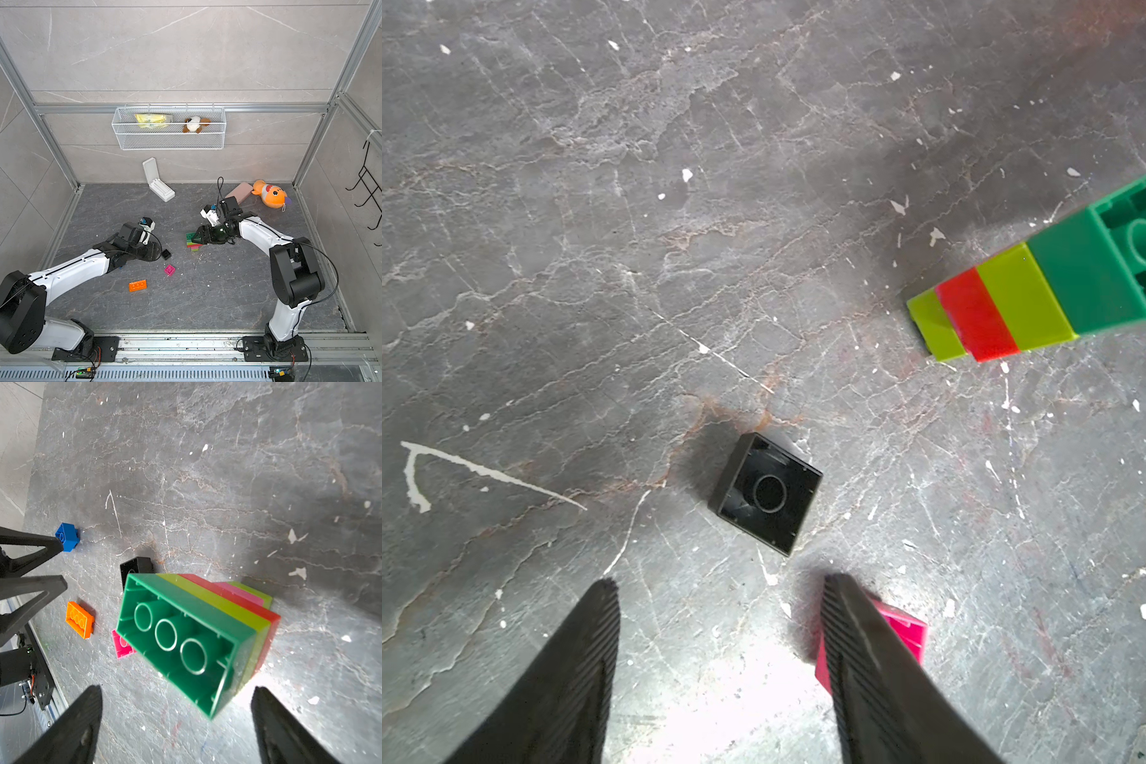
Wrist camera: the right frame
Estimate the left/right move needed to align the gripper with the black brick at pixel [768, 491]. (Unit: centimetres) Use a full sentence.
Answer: The left/right displacement of the black brick at pixel [768, 491] relative to the tool tip is 1.7 cm to the right.
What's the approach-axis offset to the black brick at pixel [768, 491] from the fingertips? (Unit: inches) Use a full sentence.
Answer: The along-axis distance from the fingertips to the black brick at pixel [768, 491] works out to 2.4 in.
